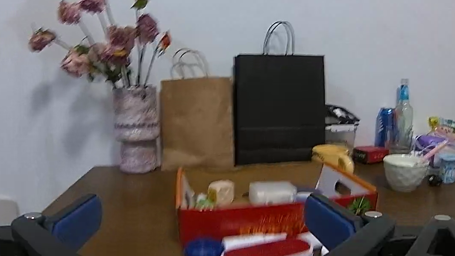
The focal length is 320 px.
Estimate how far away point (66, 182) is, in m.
1.002
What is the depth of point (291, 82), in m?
0.861
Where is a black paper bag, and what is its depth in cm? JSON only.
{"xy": [278, 108], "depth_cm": 86.7}
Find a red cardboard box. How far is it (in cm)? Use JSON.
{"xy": [274, 215], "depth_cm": 45.4}
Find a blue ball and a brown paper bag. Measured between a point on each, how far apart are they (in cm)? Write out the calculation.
Blue ball: pixel (201, 250), depth ≈ 41.5 cm
Brown paper bag: pixel (197, 123), depth ≈ 91.2 cm
Difference in the image plane ≈ 16.9 cm
Depth difference = 91.2 − 41.5 = 49.7 cm
Straight-line distance = √(difference in the image plane² + depth difference²) = √(16.9² + 49.7²) = 52.5 cm
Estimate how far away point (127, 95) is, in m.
0.844
